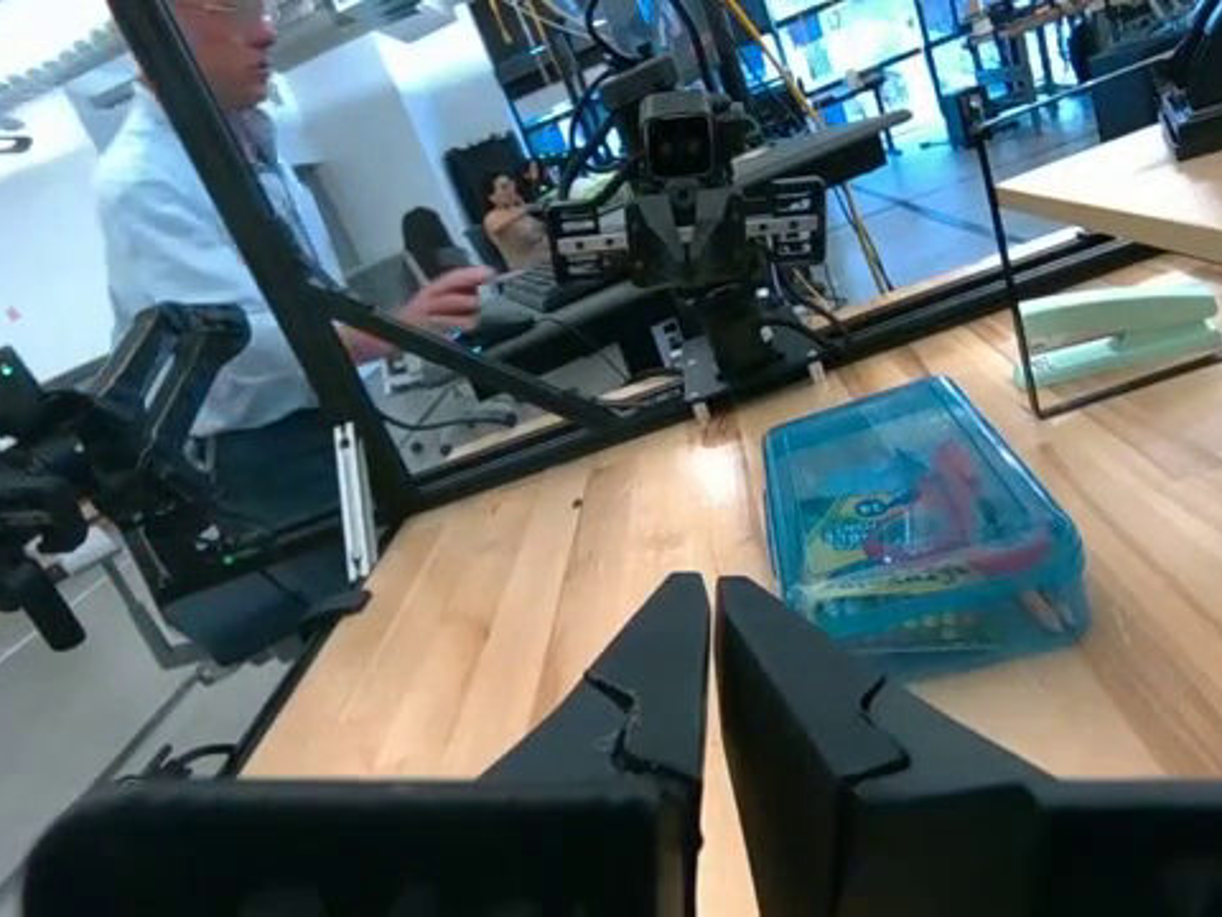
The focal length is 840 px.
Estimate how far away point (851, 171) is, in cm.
122.5
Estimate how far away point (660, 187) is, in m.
0.551
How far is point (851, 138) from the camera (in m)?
1.199
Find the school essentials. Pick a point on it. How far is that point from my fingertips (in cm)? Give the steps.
Where the fingertips would meet: pixel (721, 609), depth ≈ 10.9 cm
School essentials: pixel (917, 523), depth ≈ 38.1 cm
Forward = object depth − fingertip depth = 38.1 − 10.9 = 27.2 cm
Right of the fingertips ≈ 11.6 cm
Down from the fingertips ≈ 0.7 cm
Total distance = √(forward² + right² + down²) = √(27.2² + 11.6² + 0.7²) = 29.6 cm
